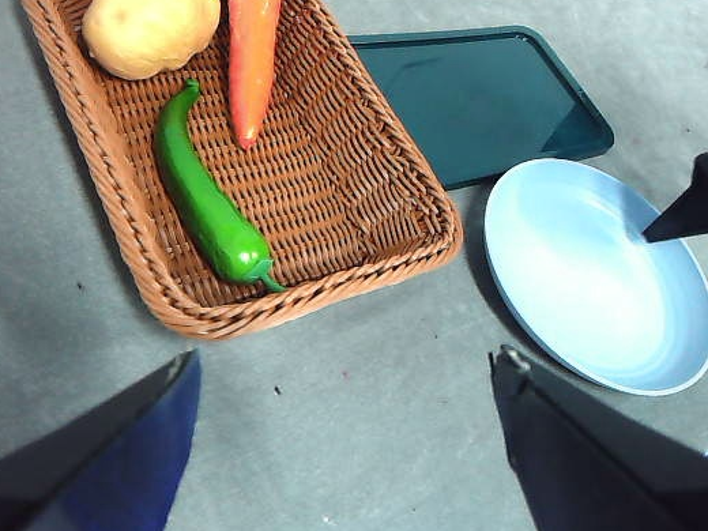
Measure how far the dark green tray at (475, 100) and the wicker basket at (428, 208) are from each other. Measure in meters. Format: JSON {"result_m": 0.204}
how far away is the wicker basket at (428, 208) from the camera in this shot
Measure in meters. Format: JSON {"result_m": 0.387}
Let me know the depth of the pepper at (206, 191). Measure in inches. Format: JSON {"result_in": 14.0}
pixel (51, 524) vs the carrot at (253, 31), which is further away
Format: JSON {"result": "carrot at (253, 31)"}
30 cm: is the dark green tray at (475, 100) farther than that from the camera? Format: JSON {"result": true}
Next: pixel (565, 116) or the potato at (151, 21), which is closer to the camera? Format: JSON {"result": "potato at (151, 21)"}
